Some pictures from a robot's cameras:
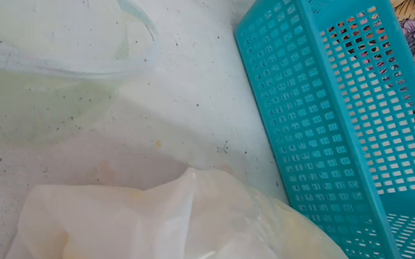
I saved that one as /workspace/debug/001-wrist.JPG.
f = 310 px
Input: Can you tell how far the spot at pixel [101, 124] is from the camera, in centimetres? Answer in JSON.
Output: {"answer_cm": 24.7}
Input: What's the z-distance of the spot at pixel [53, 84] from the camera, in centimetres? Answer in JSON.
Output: {"answer_cm": 22.5}
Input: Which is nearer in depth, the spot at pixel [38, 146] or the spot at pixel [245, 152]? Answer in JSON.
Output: {"answer": "spot at pixel [38, 146]"}
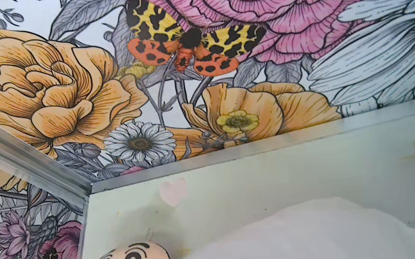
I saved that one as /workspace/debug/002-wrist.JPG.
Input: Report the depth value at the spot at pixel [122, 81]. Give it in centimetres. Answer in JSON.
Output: {"answer_cm": 39.6}
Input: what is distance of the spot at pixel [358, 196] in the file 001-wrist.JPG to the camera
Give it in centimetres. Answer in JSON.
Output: {"answer_cm": 32.3}
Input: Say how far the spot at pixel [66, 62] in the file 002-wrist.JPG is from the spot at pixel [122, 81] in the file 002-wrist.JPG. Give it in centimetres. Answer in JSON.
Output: {"answer_cm": 7.4}
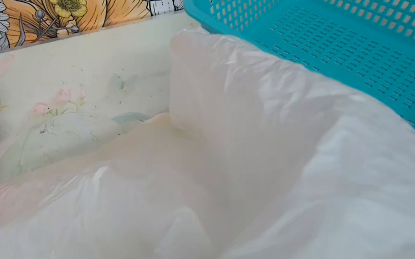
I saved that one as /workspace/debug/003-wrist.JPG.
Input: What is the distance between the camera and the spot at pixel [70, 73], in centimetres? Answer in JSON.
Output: {"answer_cm": 45.8}
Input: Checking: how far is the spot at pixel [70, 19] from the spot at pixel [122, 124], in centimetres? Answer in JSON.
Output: {"answer_cm": 24.2}
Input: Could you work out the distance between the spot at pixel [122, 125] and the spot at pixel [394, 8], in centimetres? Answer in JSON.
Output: {"answer_cm": 40.4}
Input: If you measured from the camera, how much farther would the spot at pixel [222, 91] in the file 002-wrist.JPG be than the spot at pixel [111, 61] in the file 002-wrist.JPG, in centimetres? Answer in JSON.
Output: {"answer_cm": 6.6}
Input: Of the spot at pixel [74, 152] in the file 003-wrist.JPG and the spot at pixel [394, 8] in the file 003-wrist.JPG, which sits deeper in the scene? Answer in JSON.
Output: {"answer": "spot at pixel [394, 8] in the file 003-wrist.JPG"}
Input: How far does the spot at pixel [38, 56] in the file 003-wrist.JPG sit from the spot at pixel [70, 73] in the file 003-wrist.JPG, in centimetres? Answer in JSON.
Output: {"answer_cm": 7.7}
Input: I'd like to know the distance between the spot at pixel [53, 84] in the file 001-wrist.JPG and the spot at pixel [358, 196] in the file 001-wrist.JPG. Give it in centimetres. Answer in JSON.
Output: {"answer_cm": 29.2}
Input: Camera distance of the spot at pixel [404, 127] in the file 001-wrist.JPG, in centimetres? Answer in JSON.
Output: {"answer_cm": 51.4}
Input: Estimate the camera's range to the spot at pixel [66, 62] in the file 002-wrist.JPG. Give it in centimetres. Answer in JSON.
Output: {"answer_cm": 36.0}
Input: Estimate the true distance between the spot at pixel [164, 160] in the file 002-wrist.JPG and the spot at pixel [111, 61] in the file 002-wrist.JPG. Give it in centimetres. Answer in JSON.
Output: {"answer_cm": 24.9}
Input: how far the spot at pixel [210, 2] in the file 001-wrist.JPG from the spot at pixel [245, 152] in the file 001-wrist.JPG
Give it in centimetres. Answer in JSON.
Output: {"answer_cm": 17.9}
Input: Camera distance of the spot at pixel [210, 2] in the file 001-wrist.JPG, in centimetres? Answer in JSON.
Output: {"answer_cm": 39.4}
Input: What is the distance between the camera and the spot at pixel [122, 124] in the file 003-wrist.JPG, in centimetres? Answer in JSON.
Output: {"answer_cm": 40.9}
